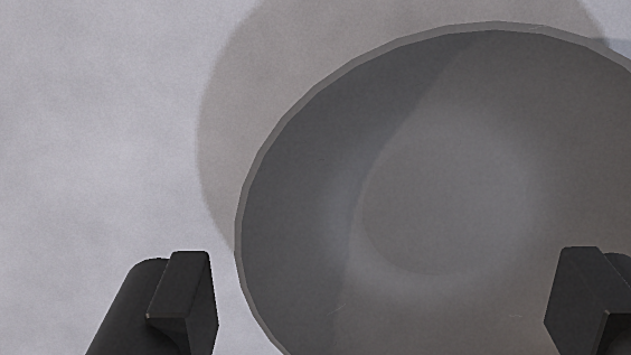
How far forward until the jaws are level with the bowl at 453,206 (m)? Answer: 0.15 m from the fingertips.
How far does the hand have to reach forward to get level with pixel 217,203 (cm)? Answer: 16 cm in the pointing direction.
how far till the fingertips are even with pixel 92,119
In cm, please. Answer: About 16 cm along the axis.
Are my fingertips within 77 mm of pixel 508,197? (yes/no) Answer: no
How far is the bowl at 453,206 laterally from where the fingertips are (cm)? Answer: Looks like 5 cm to the right.
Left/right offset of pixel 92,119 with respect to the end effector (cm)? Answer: Looks like 12 cm to the left.
